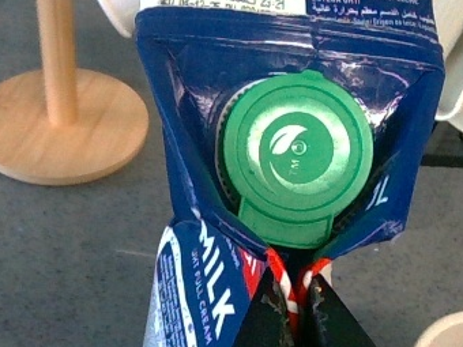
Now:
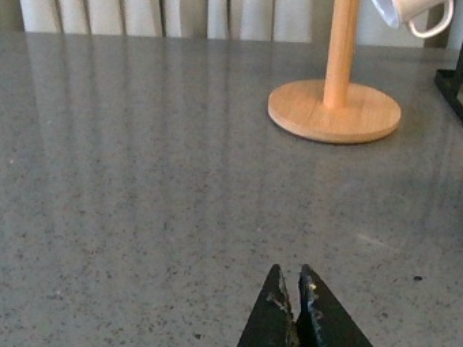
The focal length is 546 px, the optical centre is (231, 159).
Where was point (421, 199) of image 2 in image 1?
[122, 286]
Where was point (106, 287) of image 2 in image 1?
out of view
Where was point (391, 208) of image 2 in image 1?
[76, 308]
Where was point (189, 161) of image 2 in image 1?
out of view
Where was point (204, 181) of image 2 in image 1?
out of view
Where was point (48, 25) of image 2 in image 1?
out of view
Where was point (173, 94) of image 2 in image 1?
out of view
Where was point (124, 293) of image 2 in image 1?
out of view
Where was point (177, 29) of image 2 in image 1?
out of view
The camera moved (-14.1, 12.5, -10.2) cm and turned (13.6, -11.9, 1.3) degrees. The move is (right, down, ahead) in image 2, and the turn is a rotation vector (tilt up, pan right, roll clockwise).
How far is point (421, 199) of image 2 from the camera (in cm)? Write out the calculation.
Same point in image 1: (122, 286)
Lens distortion: small
Corrected for the turn = (122, 286) rotated by (-13.6, 11.9, -1.3) degrees = (237, 431)
Disparity in y = 431 − 199 = 232 px
Pixels from centre = 431 − 159 = 272 px
Depth = (focal length × move down − pixels from centre × move ahead) ÷ disparity = (546 × 12.5 − 272 × (-10.2)) ÷ 232 = (6825 − (-2774.4)) ÷ 232 = 9599.4 ÷ 232 = 41.4 cm
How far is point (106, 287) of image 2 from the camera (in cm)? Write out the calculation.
Same point in image 1: out of view, so can't triangulate
Estimated depth ≈ 31.6 cm
